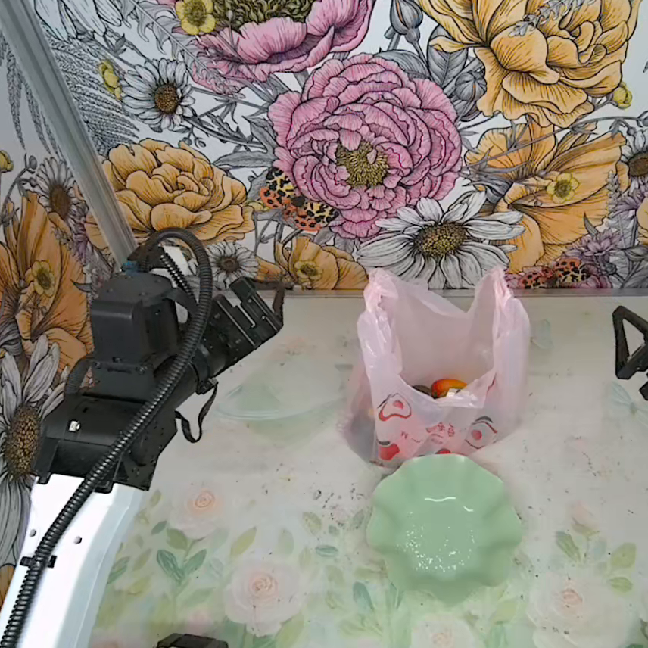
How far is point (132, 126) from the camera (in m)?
0.998
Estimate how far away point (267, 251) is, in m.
1.202
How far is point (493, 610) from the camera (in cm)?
83.0
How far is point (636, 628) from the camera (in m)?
0.819
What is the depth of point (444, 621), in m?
0.820
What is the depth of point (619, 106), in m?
0.978
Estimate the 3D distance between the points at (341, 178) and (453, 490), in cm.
60.0
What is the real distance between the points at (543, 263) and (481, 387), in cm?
53.1
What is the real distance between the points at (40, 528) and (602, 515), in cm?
79.6
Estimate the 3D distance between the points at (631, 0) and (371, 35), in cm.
39.1
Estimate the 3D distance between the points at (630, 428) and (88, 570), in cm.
89.4
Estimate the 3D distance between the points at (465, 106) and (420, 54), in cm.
11.5
